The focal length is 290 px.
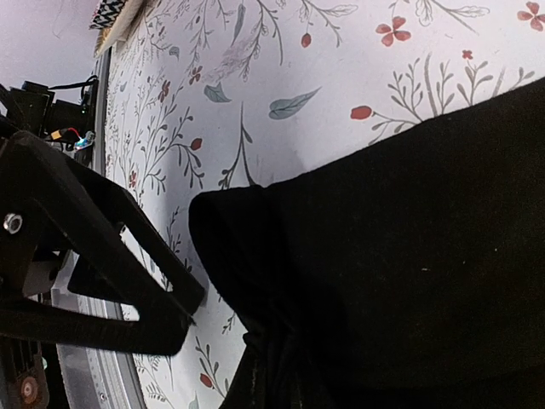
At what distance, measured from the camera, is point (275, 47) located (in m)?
0.130

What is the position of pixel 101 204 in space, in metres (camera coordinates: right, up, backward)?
(-0.093, -0.001, -0.137)

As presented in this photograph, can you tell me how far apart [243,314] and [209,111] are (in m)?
0.114

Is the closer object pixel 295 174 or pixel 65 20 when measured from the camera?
pixel 295 174

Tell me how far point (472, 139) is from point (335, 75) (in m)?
0.059

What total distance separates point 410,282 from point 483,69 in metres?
0.071

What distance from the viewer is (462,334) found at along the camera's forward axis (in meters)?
0.063

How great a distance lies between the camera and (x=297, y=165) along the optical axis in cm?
11.2

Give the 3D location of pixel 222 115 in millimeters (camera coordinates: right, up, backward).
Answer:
(-28, 47, -150)

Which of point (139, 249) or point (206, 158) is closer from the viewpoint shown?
point (206, 158)

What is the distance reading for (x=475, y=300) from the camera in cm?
6.2

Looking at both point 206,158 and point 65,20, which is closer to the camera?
point 206,158

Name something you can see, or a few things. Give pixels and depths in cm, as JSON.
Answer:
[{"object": "black underwear", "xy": [408, 256], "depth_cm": 7.7}]

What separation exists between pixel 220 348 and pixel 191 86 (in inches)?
6.29

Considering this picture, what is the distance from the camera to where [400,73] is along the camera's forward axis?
88 mm

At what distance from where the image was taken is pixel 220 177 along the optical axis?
0.144 meters

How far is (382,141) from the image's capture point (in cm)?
8.9

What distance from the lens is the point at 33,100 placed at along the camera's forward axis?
294 mm
